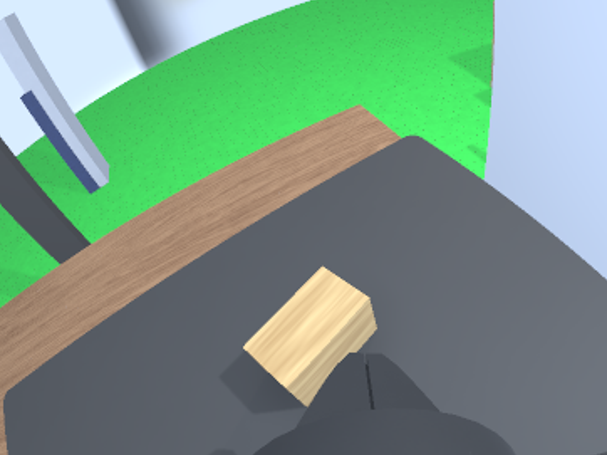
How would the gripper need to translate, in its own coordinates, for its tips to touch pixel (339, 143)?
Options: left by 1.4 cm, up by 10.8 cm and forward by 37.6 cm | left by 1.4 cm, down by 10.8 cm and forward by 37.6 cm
left by 1.4 cm, up by 10.8 cm and forward by 37.6 cm
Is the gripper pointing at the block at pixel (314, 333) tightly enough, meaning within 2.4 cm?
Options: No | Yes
No
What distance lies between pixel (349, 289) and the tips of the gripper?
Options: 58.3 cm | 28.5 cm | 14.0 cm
14.0 cm
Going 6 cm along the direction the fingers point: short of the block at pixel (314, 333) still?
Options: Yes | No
Yes
